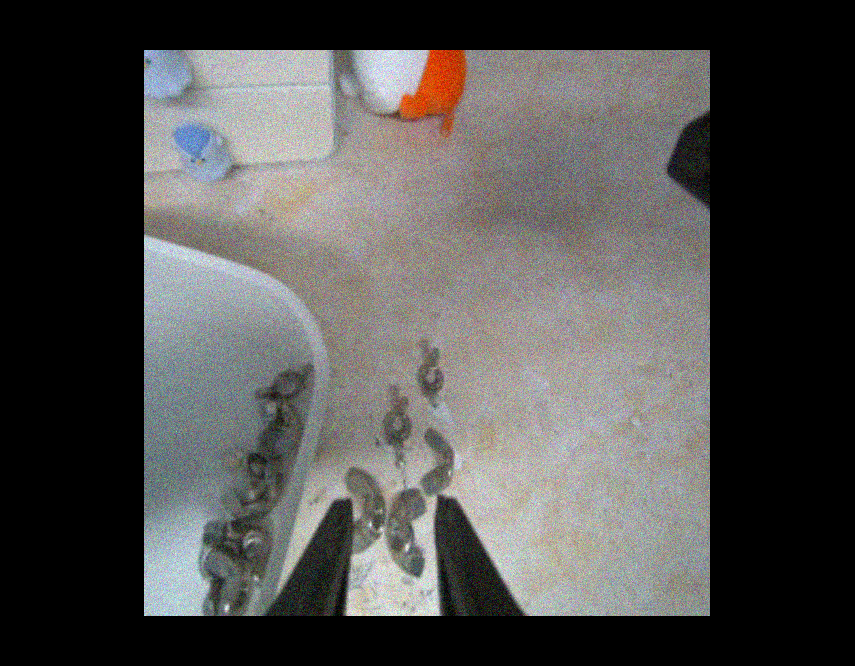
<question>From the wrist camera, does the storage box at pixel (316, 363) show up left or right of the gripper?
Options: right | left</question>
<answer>left</answer>
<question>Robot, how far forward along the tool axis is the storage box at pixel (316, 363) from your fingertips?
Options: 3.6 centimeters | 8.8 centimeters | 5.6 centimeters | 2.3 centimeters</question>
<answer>5.6 centimeters</answer>
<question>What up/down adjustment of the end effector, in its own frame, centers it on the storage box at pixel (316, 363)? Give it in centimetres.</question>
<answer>up: 1.5 centimeters</answer>
